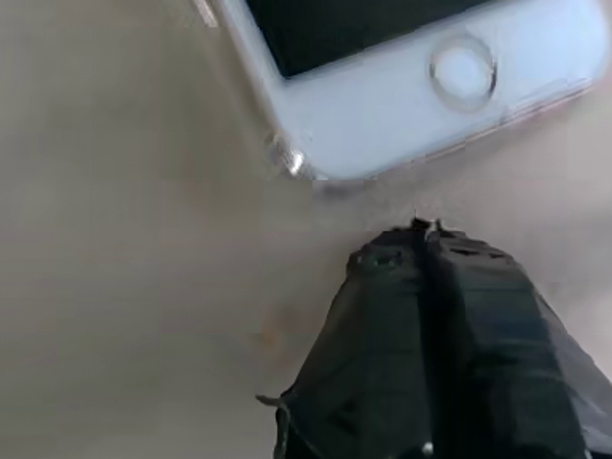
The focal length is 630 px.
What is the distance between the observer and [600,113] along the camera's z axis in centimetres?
10.8

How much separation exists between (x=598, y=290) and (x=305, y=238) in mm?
53

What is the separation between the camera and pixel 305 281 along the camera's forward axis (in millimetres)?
98

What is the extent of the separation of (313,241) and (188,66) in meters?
0.033

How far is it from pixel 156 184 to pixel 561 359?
6.1cm

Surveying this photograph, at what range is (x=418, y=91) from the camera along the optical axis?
0.090 m

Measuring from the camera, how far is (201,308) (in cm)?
9.4

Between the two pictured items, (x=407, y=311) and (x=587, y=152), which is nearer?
(x=407, y=311)

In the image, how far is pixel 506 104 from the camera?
3.67 inches

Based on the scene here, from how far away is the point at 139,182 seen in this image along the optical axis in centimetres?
9.4

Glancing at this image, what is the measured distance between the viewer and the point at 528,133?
0.105 metres

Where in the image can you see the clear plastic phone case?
(281, 153)

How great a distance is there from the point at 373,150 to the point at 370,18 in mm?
19

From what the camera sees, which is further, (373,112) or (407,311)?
(373,112)

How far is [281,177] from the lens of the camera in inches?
3.89

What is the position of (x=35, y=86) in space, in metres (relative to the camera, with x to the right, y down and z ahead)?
(-0.039, -0.021, 0.093)

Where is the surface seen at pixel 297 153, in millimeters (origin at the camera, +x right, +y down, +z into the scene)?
(-1, -10, 87)
